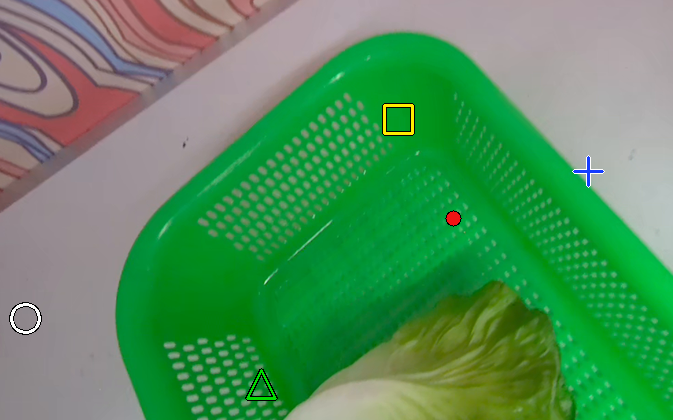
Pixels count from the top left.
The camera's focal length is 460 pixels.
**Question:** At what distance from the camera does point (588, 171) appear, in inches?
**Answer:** 12.2 inches

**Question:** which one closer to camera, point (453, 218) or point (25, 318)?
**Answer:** point (453, 218)

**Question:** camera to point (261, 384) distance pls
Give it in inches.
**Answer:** 13.6 inches

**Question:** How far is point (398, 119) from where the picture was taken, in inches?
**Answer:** 13.3 inches

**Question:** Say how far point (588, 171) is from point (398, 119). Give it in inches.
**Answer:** 5.7 inches

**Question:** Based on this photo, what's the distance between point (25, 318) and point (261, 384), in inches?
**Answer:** 10.8 inches

